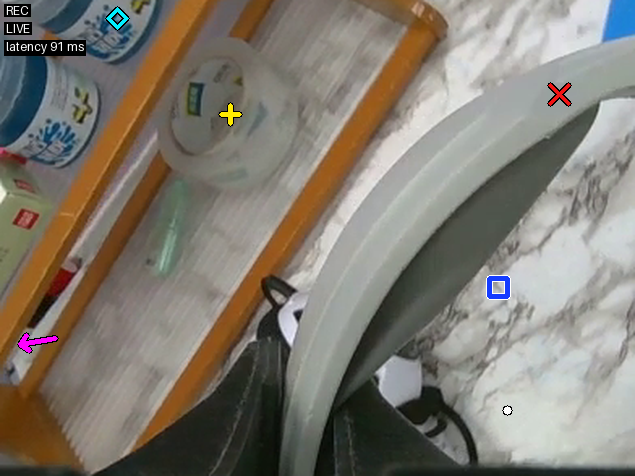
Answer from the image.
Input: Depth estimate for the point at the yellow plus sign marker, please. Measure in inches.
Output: 19.6 inches
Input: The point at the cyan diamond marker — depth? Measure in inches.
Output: 15.0 inches
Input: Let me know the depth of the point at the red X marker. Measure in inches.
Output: 4.0 inches
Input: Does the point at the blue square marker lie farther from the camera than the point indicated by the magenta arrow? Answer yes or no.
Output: No
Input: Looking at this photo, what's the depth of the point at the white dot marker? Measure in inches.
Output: 14.6 inches
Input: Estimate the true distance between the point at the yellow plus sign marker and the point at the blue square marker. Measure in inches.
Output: 9.6 inches
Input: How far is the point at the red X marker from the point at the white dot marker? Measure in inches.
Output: 12.1 inches
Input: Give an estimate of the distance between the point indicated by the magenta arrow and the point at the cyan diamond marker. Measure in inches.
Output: 16.0 inches
